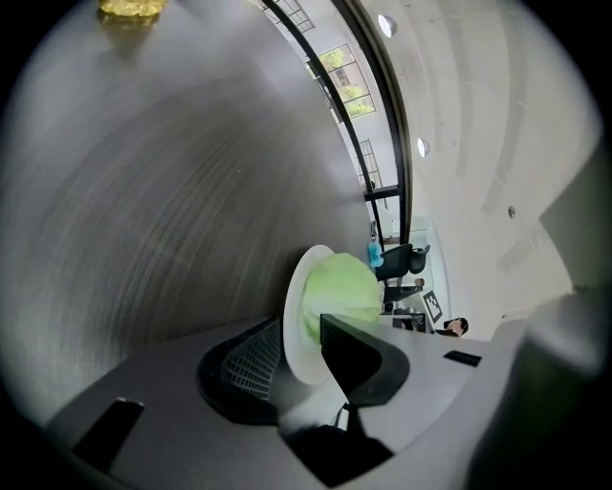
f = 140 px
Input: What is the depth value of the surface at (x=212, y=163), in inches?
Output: 2.5
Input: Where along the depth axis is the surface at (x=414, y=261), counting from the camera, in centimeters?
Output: 95.4
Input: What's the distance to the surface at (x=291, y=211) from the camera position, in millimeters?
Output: 125
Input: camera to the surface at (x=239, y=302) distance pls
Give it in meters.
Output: 0.072
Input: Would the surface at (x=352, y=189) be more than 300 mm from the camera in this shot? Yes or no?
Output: Yes.
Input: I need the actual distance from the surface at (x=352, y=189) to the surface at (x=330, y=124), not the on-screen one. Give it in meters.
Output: 0.192
